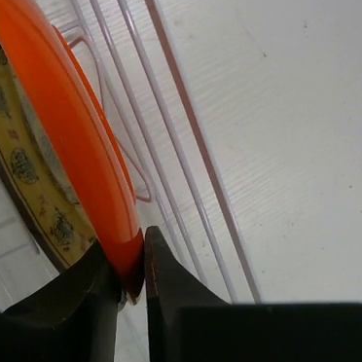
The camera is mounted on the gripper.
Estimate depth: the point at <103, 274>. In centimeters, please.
I'd estimate 9.8 centimeters.
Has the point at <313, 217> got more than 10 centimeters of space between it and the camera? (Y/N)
Y
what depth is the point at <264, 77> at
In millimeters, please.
277 millimeters, roughly.
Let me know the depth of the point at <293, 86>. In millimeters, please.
Around 285 millimeters.
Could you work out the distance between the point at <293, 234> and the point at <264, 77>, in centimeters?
Around 12.5 centimeters, point to point.
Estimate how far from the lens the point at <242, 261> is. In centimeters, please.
Close to 30.3 centimeters.
